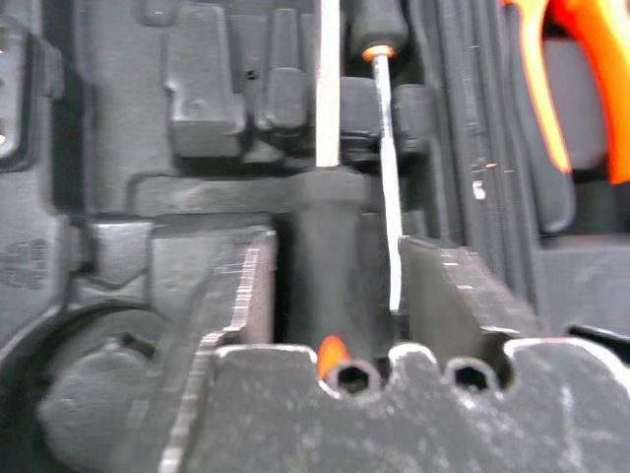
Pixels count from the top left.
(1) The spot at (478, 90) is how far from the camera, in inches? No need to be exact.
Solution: The spot at (478, 90) sits about 5 inches away.
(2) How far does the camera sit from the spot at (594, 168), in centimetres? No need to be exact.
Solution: I'd say 13 centimetres.
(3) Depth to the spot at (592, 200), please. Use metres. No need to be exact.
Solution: Approximately 0.13 metres.
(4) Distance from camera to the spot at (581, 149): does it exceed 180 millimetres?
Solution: no
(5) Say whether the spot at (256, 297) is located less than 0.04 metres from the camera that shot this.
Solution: no
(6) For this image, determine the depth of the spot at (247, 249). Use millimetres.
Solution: Roughly 82 millimetres from the viewpoint.
